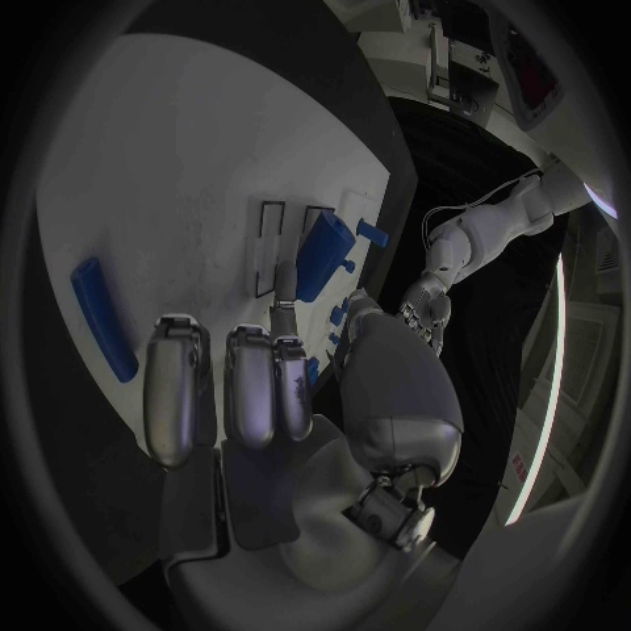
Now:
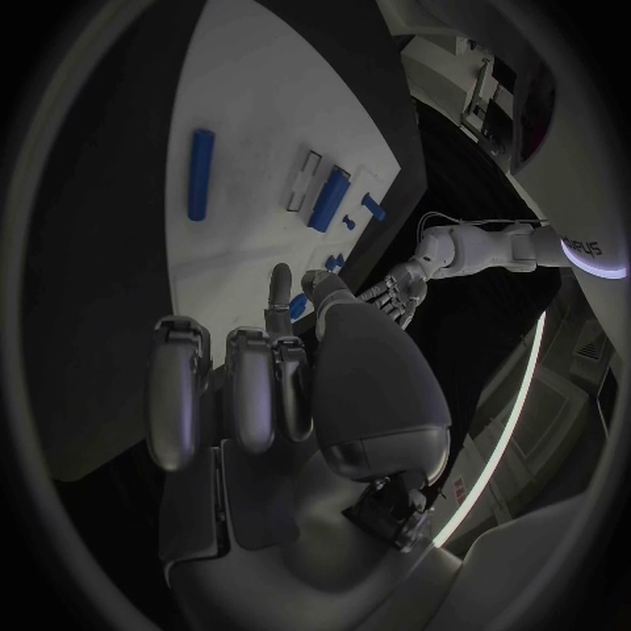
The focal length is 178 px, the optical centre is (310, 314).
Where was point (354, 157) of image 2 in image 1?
[333, 183]
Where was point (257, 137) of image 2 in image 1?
[169, 227]
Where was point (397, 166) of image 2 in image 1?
[386, 172]
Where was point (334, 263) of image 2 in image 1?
[340, 313]
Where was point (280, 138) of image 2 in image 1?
[209, 208]
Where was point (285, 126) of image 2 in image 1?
[212, 186]
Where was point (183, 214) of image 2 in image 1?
[114, 378]
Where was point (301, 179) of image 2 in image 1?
[264, 249]
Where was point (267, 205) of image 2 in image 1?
[226, 306]
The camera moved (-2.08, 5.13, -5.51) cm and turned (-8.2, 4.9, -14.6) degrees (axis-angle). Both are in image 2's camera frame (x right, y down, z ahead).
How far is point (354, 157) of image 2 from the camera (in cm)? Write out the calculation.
Match in image 1: (333, 183)
Lens distortion: too large to triangulate
Estimated depth ≈ 20.1 cm
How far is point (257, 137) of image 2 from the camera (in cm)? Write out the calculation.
Match in image 1: (169, 227)
Lens distortion: too large to triangulate
Estimated depth ≈ 11.0 cm
